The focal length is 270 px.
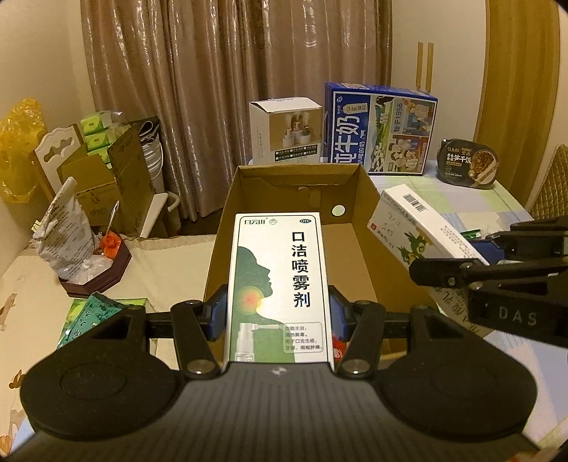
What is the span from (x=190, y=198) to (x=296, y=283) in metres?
1.651

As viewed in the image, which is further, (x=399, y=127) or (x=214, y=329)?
(x=399, y=127)

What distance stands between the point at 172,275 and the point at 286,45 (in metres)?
1.272

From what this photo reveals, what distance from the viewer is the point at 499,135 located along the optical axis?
2.161ft

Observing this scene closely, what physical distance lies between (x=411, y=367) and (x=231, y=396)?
0.146 feet

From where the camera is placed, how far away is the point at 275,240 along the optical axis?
13.6 cm

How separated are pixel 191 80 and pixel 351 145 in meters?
1.125

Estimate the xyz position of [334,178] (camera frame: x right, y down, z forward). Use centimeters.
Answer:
(9.2, -7.8, 43.3)

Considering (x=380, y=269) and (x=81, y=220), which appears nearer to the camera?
(x=380, y=269)

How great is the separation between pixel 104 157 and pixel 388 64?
1.478 metres

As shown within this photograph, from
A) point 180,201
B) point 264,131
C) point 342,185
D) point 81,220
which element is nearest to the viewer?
point 342,185

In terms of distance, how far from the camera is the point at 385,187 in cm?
60.5

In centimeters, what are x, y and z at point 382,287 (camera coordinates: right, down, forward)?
(14.2, 8.6, 34.0)

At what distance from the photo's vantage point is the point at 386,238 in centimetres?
18.7

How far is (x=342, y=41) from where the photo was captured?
3.842ft

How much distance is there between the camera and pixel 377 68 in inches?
48.53

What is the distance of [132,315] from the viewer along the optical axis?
8.1 cm

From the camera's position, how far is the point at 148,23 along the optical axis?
3.315 ft

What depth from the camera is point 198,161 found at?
154.6cm

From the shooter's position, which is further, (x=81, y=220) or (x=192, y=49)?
(x=192, y=49)

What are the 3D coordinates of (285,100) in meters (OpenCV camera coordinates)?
(0.013, -0.290, 0.568)

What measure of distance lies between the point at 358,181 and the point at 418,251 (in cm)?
28.8

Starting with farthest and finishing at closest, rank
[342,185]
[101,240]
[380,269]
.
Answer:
[101,240] → [342,185] → [380,269]
